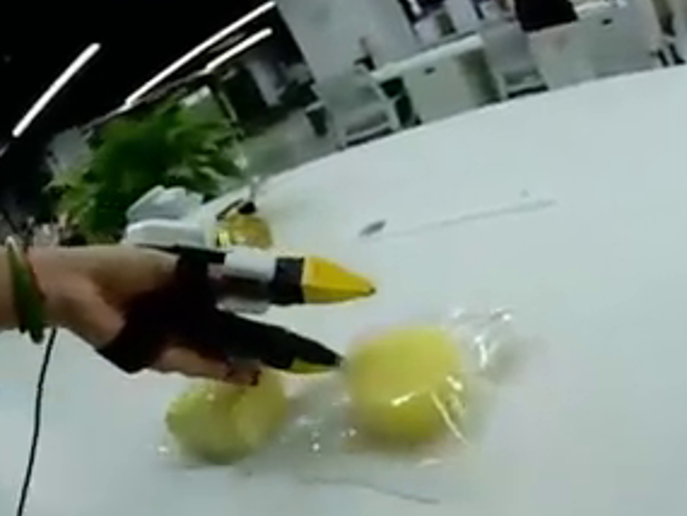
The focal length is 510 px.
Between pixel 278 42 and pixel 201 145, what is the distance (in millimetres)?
4999

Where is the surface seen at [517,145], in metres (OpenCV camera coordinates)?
(0.271, -0.182, 0.758)

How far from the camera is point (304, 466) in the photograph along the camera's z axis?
13.03 inches

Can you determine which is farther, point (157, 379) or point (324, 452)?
point (157, 379)

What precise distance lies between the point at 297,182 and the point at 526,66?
225.9 cm

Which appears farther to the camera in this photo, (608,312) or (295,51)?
(295,51)

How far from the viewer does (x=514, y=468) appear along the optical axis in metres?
0.254

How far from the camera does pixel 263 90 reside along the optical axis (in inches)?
215.57

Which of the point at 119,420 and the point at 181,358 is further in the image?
the point at 119,420

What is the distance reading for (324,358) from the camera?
14.78 inches

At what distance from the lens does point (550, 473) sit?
24.0 cm

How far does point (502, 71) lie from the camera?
9.828ft

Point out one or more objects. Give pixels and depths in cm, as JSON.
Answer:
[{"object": "potted plant", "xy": [145, 157], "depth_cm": 86.4}, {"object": "yellow fruit", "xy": [225, 415], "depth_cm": 37.0}, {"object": "round block", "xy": [408, 382], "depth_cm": 30.7}]

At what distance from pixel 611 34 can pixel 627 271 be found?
110.99 inches

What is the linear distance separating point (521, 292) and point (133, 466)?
384mm

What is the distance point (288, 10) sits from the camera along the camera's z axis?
5.266m

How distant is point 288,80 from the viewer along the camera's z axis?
216.31 inches

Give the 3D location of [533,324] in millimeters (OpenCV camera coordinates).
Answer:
(143, 46, 361)
